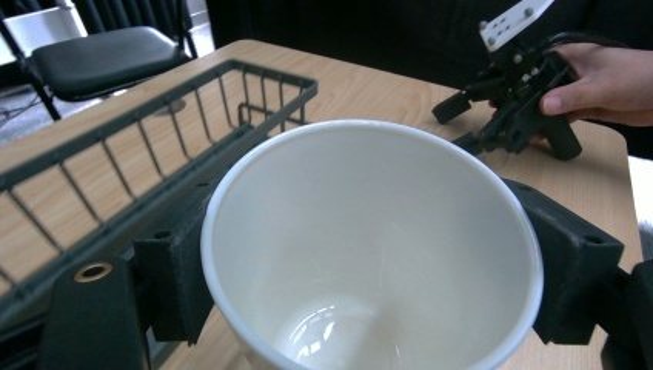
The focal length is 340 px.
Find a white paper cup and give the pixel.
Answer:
[370, 248]

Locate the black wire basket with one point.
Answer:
(156, 154)

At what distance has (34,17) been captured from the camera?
143.2 cm

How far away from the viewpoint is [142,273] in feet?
0.222

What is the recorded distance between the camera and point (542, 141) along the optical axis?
387 millimetres

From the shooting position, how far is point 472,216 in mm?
88

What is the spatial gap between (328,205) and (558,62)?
29.3 centimetres

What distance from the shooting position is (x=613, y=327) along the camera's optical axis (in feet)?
0.212

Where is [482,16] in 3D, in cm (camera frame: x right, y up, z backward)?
(51.9, 56.2, -110.3)

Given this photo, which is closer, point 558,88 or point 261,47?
point 558,88

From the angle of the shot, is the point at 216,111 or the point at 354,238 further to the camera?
the point at 216,111

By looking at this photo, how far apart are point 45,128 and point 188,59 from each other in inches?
28.40

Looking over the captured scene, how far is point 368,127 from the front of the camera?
94 mm

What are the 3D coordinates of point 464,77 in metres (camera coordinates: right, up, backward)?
(0.514, 0.401, -1.243)

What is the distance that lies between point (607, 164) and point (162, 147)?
0.487 meters

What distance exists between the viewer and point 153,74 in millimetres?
971

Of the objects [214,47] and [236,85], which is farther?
[214,47]

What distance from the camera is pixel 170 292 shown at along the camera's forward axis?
68 mm

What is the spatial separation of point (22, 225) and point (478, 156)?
43.9 centimetres
